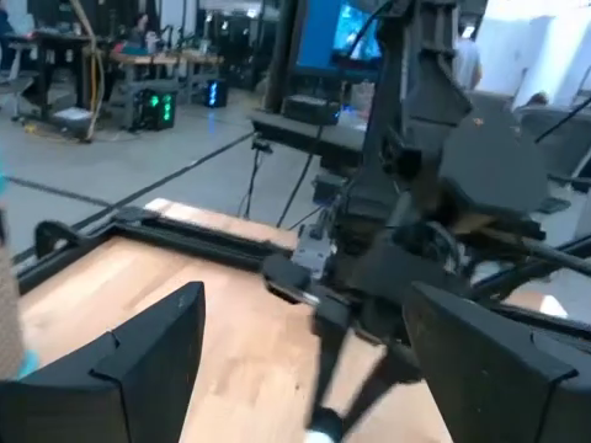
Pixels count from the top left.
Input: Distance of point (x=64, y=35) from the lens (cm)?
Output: 370.5
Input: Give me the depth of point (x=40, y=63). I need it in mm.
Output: 3769
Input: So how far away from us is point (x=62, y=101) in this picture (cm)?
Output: 412.5
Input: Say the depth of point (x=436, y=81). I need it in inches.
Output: 14.3
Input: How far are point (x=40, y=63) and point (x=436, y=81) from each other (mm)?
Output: 4561
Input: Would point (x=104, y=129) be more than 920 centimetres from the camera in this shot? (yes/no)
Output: no
